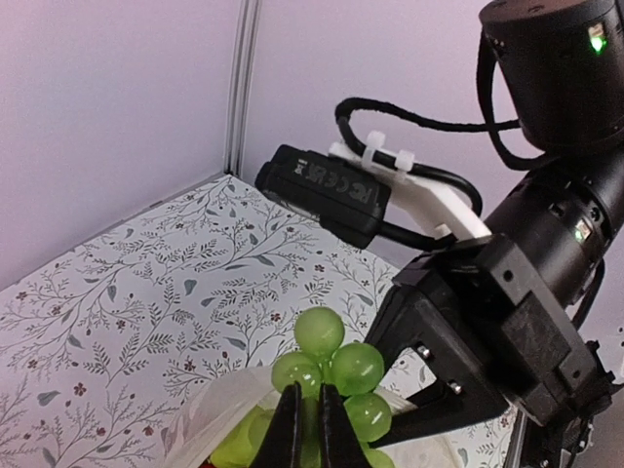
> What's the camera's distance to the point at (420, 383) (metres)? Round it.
Around 0.40m.
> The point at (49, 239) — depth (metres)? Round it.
It's 0.43m away.
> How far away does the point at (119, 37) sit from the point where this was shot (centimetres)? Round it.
The camera is 38cm from the point at (119, 37).
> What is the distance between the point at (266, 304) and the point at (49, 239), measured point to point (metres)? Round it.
I'd say 0.38m.
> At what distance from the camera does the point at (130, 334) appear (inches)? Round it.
It's roughly 15in from the lens.
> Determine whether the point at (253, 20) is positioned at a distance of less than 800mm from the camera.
Yes
